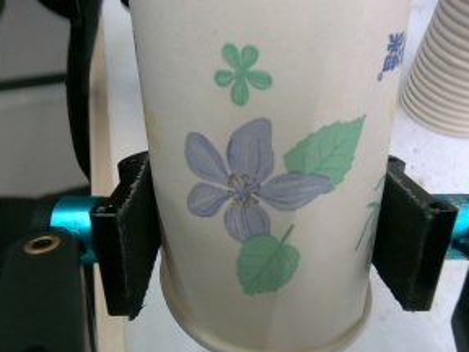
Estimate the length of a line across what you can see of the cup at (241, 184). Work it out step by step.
Real size ≈ 5.2 cm
Endpoints: (155, 184), (381, 184)
Size in pixels = 381 - 155 = 226 px
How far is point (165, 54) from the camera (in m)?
0.067
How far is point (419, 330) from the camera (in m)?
0.164
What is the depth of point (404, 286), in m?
0.083
